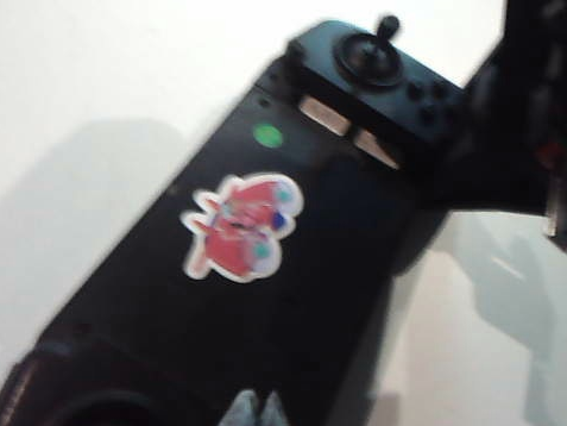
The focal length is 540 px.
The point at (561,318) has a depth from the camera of 0.253 meters.
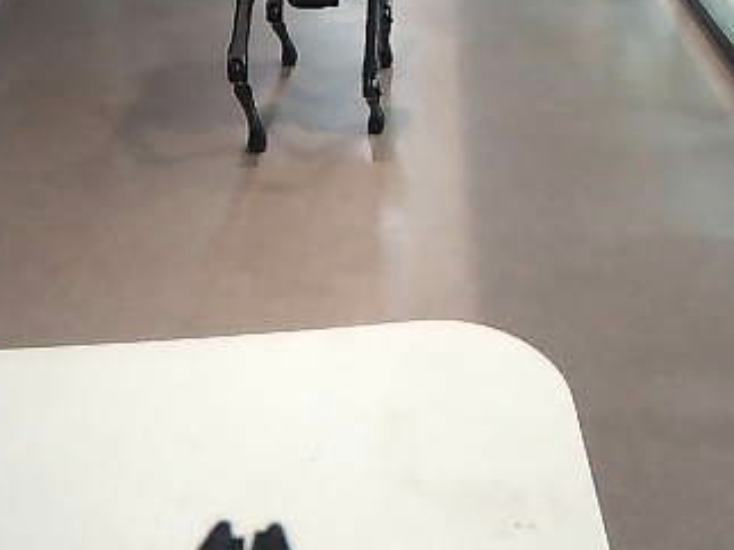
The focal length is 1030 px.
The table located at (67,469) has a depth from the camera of 0.365 meters.
